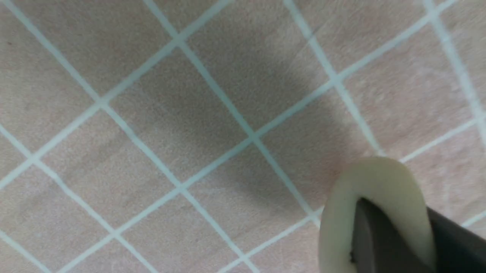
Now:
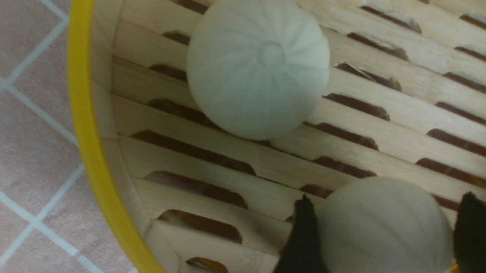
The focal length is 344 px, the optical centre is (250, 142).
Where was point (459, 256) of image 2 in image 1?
on the gripper
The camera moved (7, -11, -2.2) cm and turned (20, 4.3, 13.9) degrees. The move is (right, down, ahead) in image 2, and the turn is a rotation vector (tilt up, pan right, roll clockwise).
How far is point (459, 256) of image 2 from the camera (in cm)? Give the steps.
Same point in image 1: it moves with the camera, so can't triangulate
Depth by eye: about 10.6 cm
